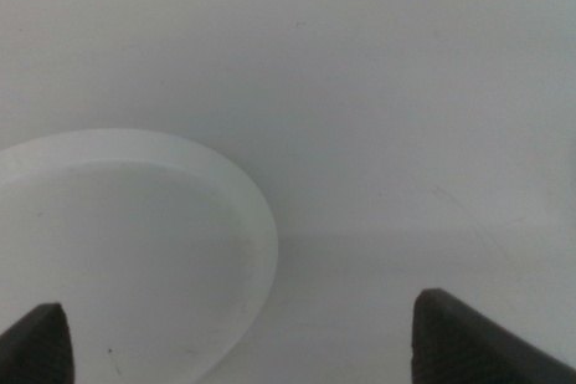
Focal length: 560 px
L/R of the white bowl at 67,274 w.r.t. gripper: left
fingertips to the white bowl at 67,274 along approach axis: 5.8 in
